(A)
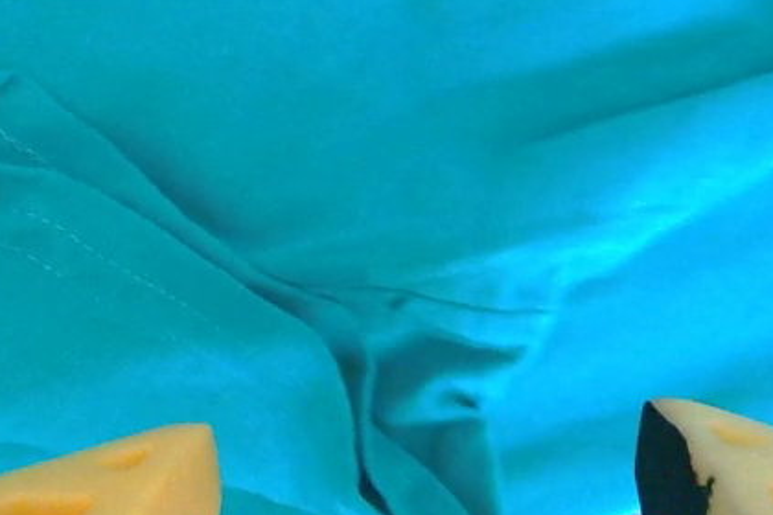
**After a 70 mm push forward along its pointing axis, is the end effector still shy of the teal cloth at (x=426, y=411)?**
no

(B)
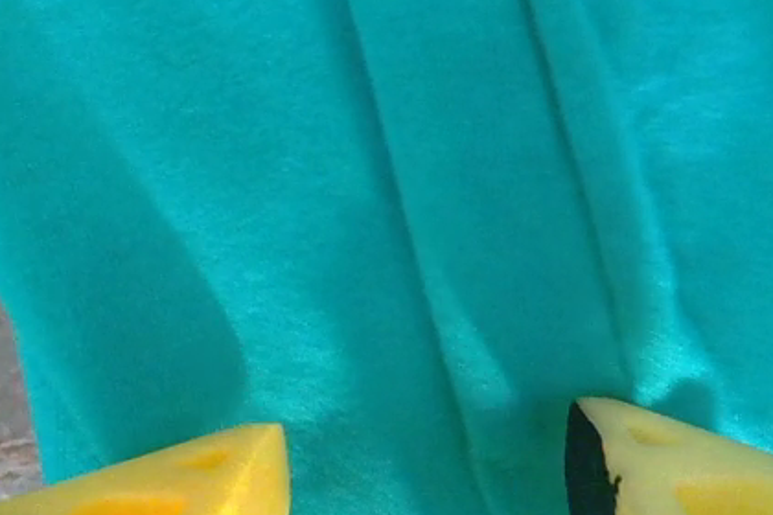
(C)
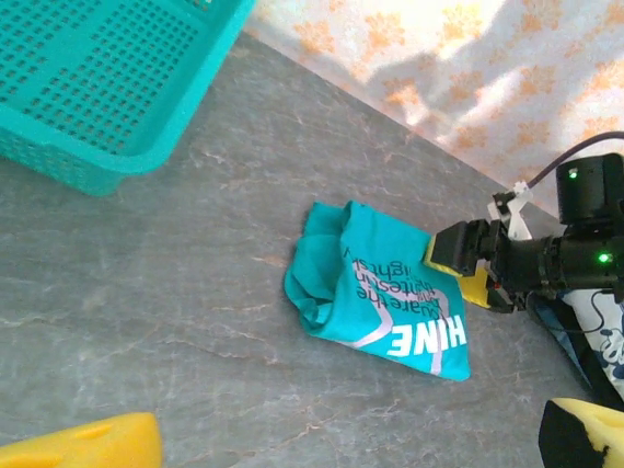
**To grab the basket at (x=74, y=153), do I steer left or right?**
left

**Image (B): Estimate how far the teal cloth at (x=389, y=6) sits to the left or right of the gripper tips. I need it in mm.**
left by 5 mm

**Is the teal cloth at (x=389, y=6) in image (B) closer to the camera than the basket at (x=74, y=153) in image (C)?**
yes

